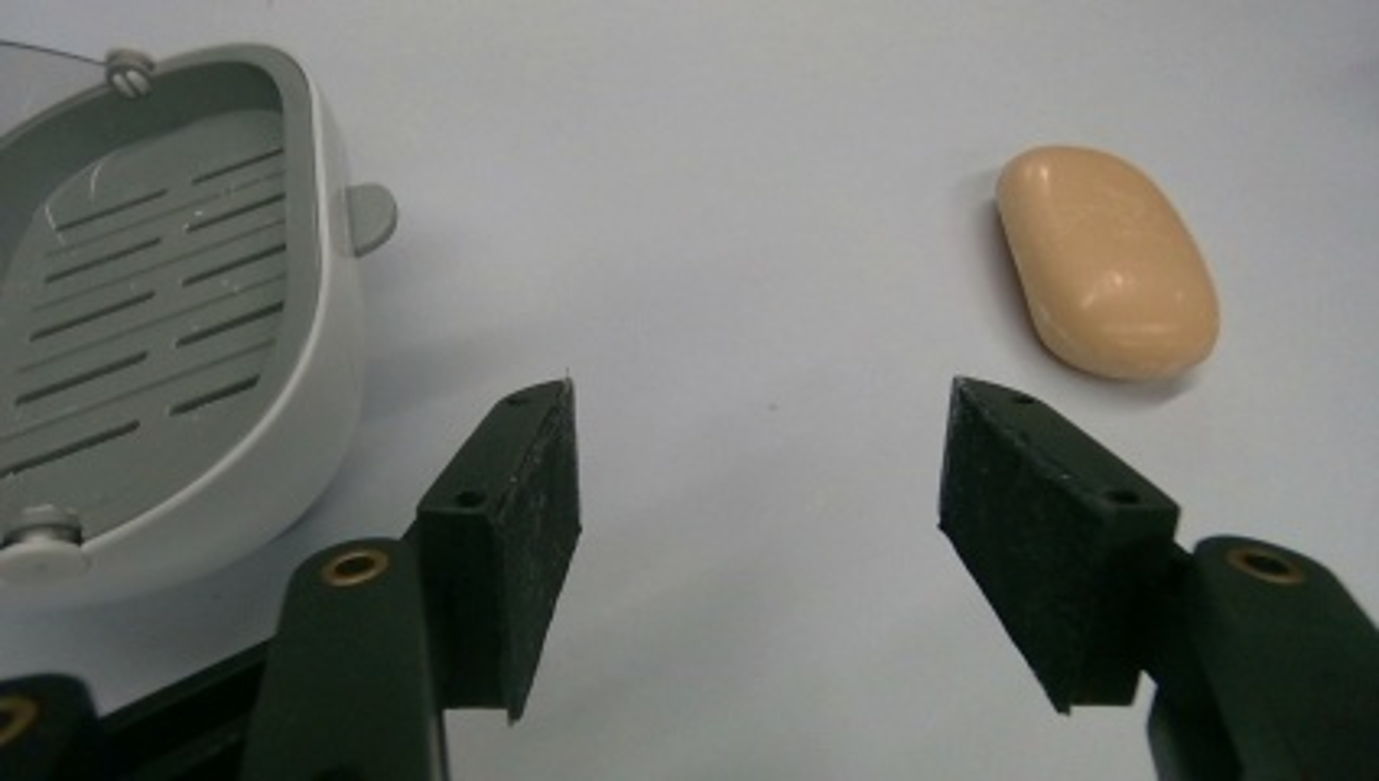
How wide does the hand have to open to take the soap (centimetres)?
Approx. 5.4 centimeters.

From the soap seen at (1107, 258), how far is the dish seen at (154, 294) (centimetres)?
Approx. 23.9 centimeters.

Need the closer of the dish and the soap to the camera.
The dish.

